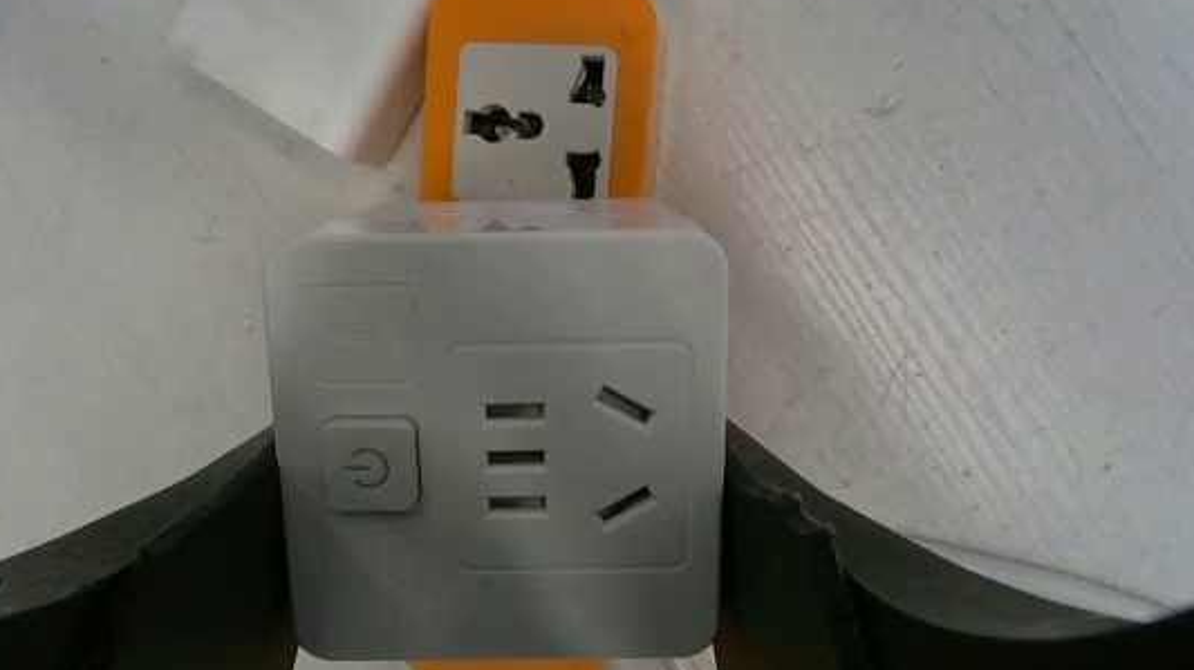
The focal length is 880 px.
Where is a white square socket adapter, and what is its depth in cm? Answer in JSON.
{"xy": [496, 373], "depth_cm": 11.3}
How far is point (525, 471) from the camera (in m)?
0.11
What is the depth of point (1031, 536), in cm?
20.7
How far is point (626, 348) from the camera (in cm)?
11.2
